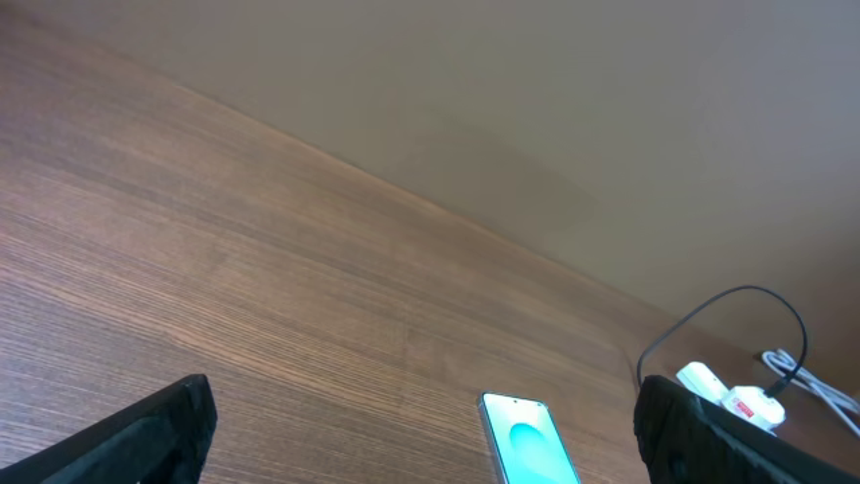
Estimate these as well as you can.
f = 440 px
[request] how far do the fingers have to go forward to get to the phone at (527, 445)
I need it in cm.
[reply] 16.0 cm
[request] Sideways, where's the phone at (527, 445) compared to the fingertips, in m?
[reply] 0.074 m right
